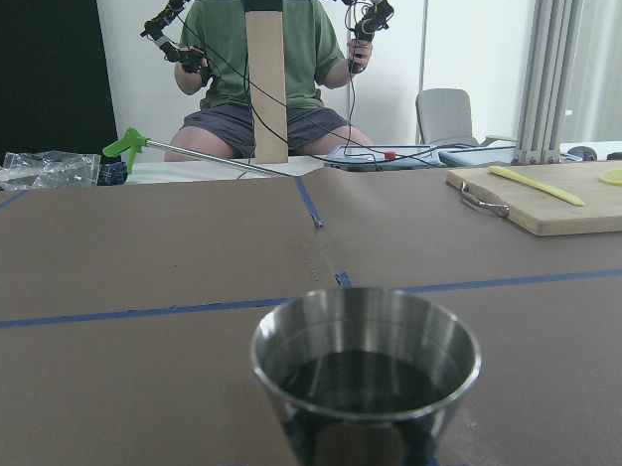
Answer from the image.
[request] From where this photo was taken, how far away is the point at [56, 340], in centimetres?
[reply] 31.5
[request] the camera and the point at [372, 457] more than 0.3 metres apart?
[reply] no
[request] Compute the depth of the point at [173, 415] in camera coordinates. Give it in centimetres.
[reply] 24.4
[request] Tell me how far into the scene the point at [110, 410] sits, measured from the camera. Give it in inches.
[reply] 9.8
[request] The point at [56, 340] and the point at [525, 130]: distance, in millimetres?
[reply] 704
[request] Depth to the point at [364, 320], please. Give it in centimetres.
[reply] 25.0
